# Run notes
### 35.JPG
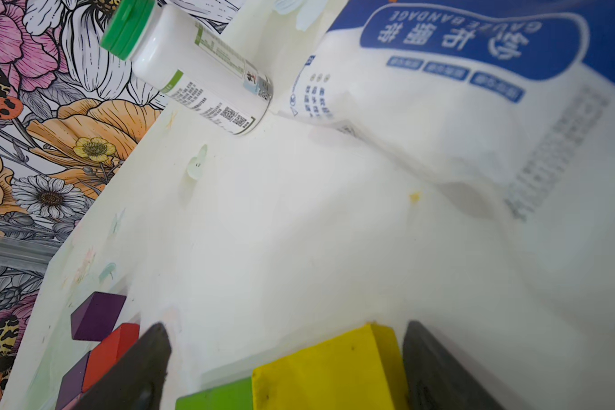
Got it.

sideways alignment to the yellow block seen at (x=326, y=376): 0.014 m to the right.
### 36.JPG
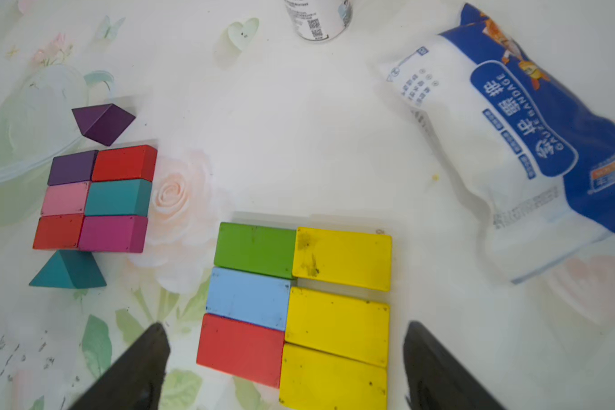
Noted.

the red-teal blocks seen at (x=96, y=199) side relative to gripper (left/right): Left.
